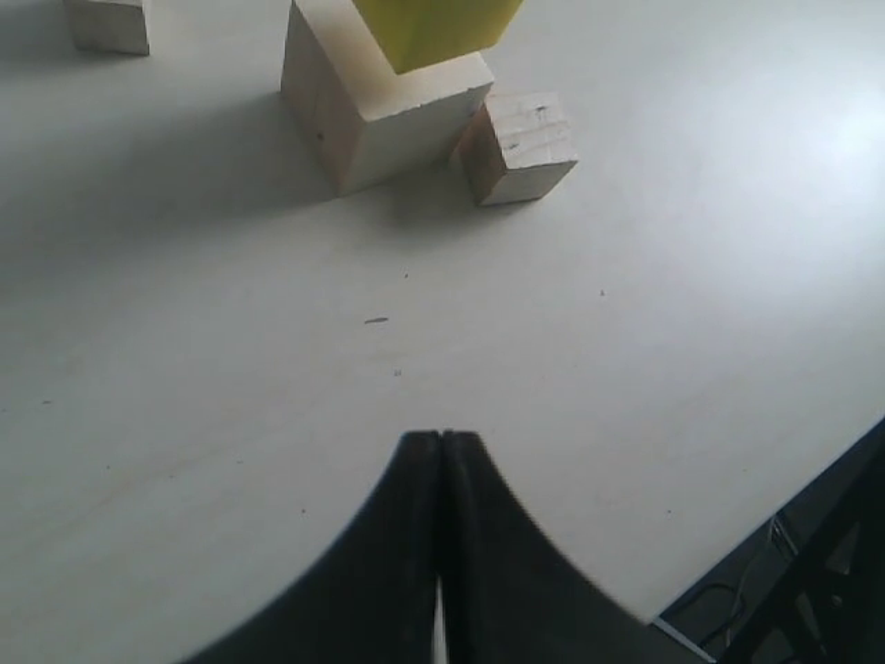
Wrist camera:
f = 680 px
If this picture were rotated 180 degrees, would the small cube at x=515, y=152 end up to the right or left of the large cube at x=376, y=123? Format: JSON
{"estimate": "left"}
The gripper is over the small cube at x=515, y=152 and must go to the large cube at x=376, y=123. Which way across the image should it move, right or left? Format: JSON
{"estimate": "left"}
